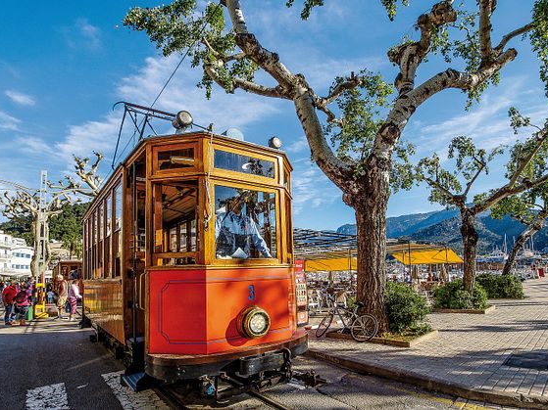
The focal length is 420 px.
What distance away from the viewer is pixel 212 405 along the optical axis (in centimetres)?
467

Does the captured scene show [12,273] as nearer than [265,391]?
No

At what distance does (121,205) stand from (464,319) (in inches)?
396

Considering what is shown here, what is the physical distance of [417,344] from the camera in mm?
8222

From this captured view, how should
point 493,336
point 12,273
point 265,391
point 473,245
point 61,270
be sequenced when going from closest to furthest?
point 265,391 < point 493,336 < point 473,245 < point 61,270 < point 12,273

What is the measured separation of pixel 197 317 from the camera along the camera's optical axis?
188 inches

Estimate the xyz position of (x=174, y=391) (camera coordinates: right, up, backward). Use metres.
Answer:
(-1.31, -2.46, -5.64)

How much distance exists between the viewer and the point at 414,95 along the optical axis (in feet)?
30.5

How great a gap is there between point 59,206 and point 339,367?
91.1 feet

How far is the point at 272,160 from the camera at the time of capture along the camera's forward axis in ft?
19.0

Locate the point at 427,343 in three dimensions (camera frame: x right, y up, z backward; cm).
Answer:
(309, -280, -831)

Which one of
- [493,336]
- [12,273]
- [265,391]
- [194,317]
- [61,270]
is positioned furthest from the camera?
[12,273]

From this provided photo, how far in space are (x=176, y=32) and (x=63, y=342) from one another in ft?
28.5

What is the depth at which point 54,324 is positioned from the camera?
1650 cm

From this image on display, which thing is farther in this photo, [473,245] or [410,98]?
[473,245]

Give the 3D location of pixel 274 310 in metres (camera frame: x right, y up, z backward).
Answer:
(0.00, -1.34, -5.34)

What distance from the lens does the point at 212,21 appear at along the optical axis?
12005mm

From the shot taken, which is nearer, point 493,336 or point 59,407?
point 59,407

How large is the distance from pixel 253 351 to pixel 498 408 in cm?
295

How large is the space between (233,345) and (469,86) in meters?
8.27

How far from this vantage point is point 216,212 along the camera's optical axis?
515 centimetres

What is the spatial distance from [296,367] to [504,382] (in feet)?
10.8

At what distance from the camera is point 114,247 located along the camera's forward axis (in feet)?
22.2
